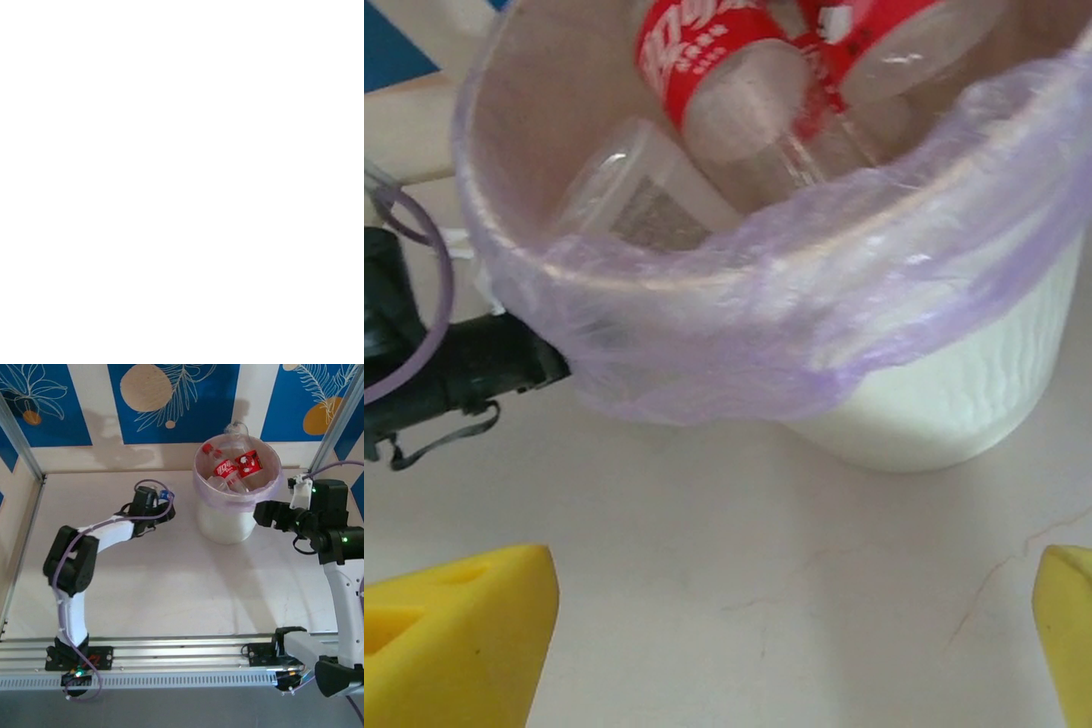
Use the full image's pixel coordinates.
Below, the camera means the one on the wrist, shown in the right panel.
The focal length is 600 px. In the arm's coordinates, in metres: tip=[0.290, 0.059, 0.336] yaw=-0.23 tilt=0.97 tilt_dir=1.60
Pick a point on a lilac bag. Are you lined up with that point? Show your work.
Lilac bag: at (806, 334)
Going straight down, the gripper lands at: (976, 634)
Gap right in the image ≈ -0.011 m
Gap up in the image ≈ 0.064 m
Image right, in the arm's axes = (cos(yaw), sin(yaw)) = (cos(-0.23), sin(-0.23)) = (0.974, -0.228)
Image up, in the arm's axes = (-sin(yaw), cos(yaw)) = (0.228, 0.974)
Move = gap right * image right + gap up * image up = -0.011 * (0.974, -0.228) + 0.064 * (0.228, 0.974) = (0.004, 0.065) m
Target = tip + move = (0.290, 0.059) + (0.004, 0.065) = (0.294, 0.124) m
Distance to move = sqrt(0.004^2 + 0.065^2) = 0.065 m
Lined up (within 0.02 m)? 0.065 >= 0.02, so no
